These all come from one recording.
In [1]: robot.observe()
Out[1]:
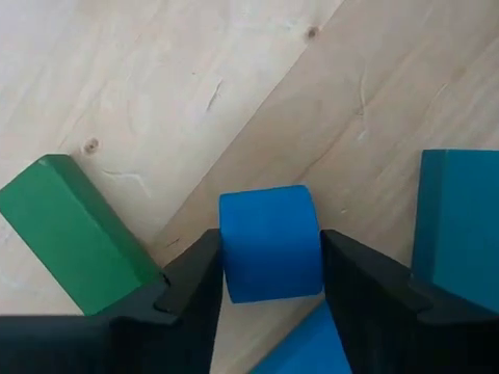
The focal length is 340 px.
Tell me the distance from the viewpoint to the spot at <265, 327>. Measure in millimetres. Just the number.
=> 125
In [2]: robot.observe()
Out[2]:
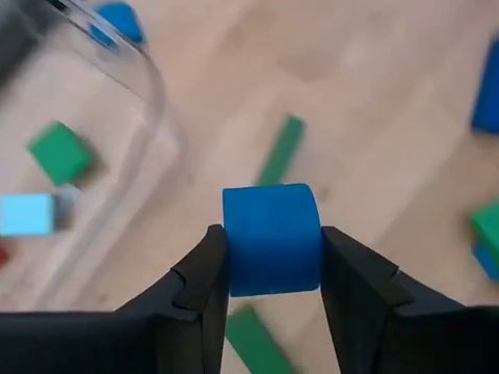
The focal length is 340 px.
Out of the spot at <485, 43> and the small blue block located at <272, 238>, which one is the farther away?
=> spot at <485, 43>
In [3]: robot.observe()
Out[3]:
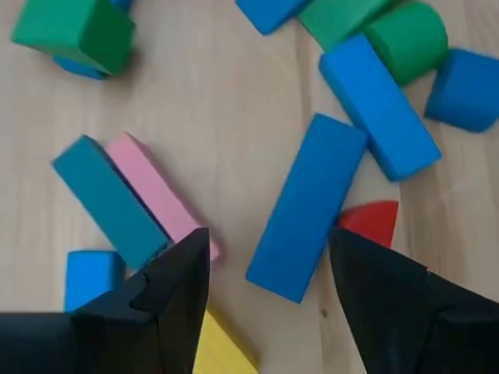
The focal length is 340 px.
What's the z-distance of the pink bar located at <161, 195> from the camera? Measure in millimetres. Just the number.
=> 156
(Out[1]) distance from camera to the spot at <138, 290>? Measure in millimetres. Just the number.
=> 66
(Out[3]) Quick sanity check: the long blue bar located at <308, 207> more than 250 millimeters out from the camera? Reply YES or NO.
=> NO
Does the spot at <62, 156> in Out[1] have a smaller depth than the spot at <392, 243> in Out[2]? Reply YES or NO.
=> YES
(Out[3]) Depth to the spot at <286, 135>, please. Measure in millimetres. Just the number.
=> 184
